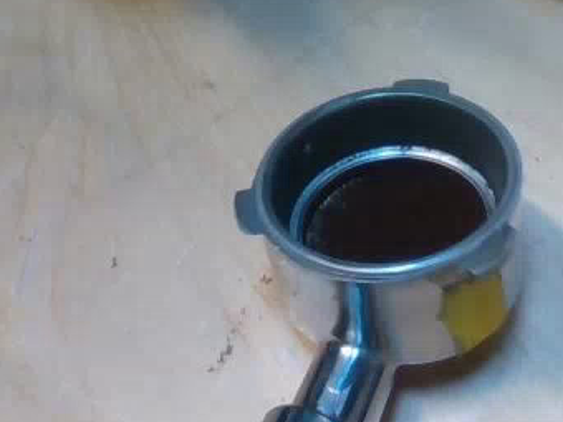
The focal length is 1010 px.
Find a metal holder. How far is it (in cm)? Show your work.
Pixel: (381, 201)
Endpoints: (274, 267), (519, 267)
Apparent size = 519 − 274 = 245 px
Actual size ≈ 5.3 cm
Distance = focal length × actual size ÷ apparent size = 1010 × 5.3 ÷ 245 = 21.8 cm
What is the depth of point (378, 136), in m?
0.25
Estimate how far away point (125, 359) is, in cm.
24.3
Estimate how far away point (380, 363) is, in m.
0.22
